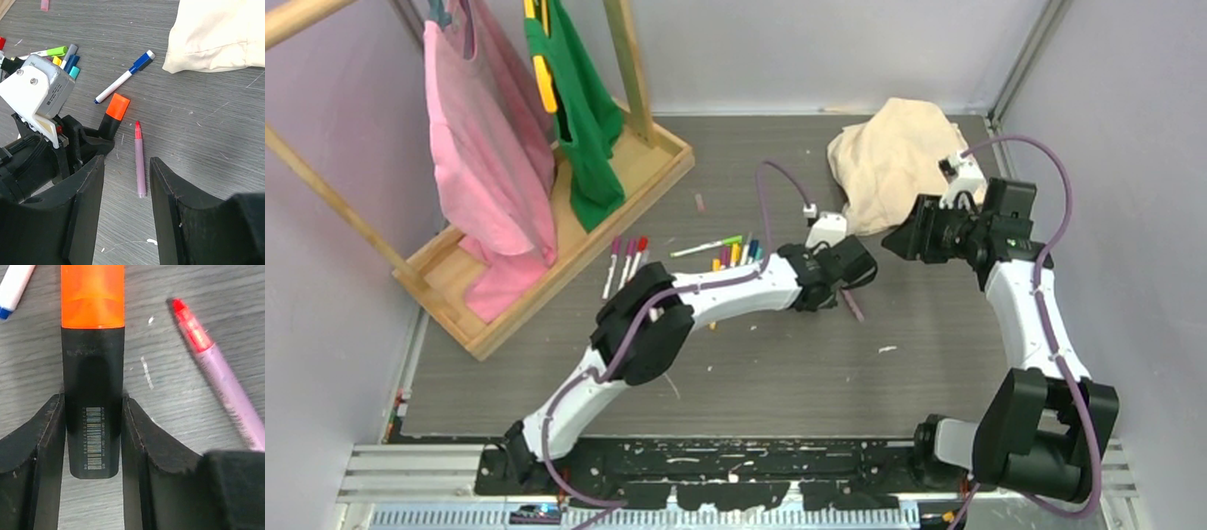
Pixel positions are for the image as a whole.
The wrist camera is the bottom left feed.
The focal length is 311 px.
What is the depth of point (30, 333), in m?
0.14
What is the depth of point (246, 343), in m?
0.15
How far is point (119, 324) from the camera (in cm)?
12.6
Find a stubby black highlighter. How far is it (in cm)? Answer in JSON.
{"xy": [92, 379], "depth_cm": 12.8}
